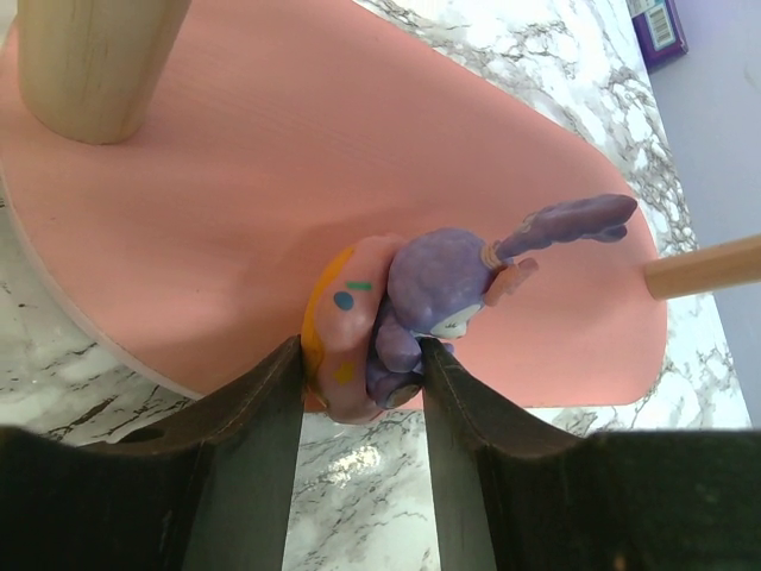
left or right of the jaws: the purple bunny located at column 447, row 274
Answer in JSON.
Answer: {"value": "right"}
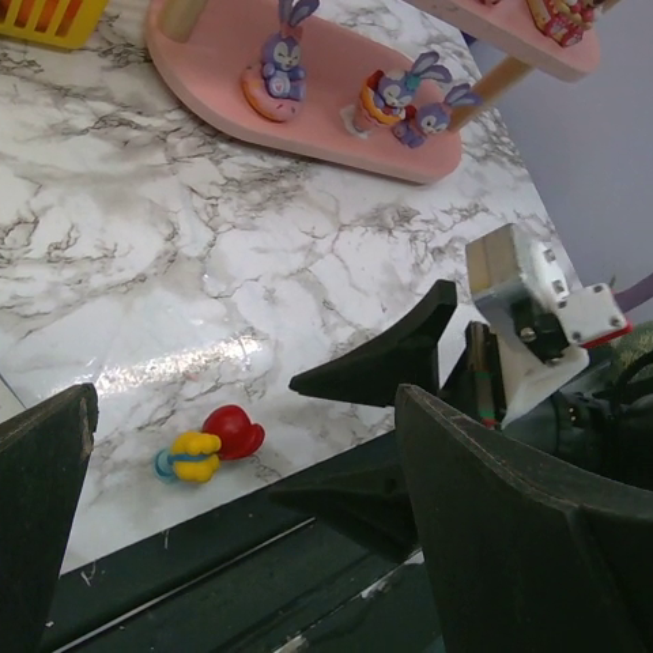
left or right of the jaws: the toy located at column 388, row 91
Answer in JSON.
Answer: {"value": "right"}
